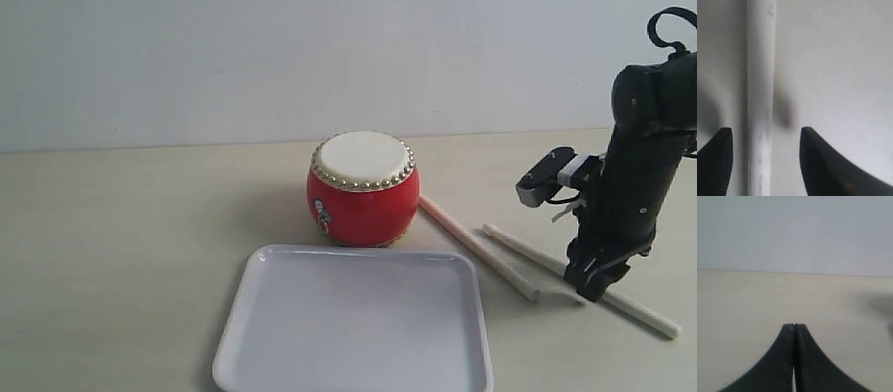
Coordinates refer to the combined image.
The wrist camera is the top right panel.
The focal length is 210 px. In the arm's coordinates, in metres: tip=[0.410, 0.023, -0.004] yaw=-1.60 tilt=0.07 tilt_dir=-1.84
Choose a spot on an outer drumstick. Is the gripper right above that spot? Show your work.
Outer drumstick: at (761, 75)
Going straight down, the gripper lands at: (766, 135)
Error right in the image ≈ -0.004 m
Error up in the image ≈ 0.037 m
Image right, in the arm's axes = (cos(yaw), sin(yaw)) = (cos(-1.60), sin(-1.60)) = (-0.029, -1.000)
Image up, in the arm's axes = (-sin(yaw), cos(yaw)) = (1.000, -0.029)
Move = error right × image right + error up × image up = -0.004 × (-0.029, -1.000) + 0.037 × (1.000, -0.029) = (0.037, 0.003) m
Target = tip + move = (0.410, 0.023) + (0.037, 0.003) = (0.447, 0.026) m
Distance to move = √(0.037² + 0.003²) = 0.037 m
Lined up (within 0.02 m)? 0.037 ≥ 0.02, so no
